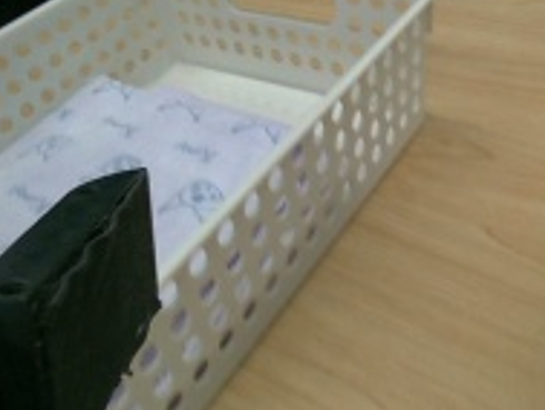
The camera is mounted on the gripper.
Estimate depth: the surface at x=382, y=385.
A. 169 mm
B. 341 mm
C. 485 mm
D. 240 mm
D. 240 mm
What's the distance from my viewpoint to the surface at x=315, y=186?
A. 490 mm
B. 256 mm
C. 134 mm
B. 256 mm
what is distance of the surface at x=237, y=220 to the camera
A. 111 mm
B. 427 mm
C. 217 mm
C. 217 mm
Quick one: depth of the surface at x=243, y=53?
A. 98 mm
B. 819 mm
C. 198 mm
D. 403 mm
D. 403 mm
Measure how far the surface at x=341, y=12 and the surface at x=315, y=186 are from each other.
A. 79 mm
B. 30 mm
C. 129 mm
D. 49 mm
C. 129 mm
how far apart the surface at x=243, y=53 and the surface at x=134, y=301
A. 1006 mm
B. 1750 mm
C. 332 mm
D. 578 mm
C. 332 mm
How far into the scene is the surface at x=134, y=301, counting from the camera?
A. 35 mm
B. 56 mm
C. 22 mm
D. 90 mm
D. 90 mm
Which one is more in the foreground, the surface at x=341, y=12 or the surface at x=281, y=385?
A. the surface at x=281, y=385
B. the surface at x=341, y=12
A. the surface at x=281, y=385
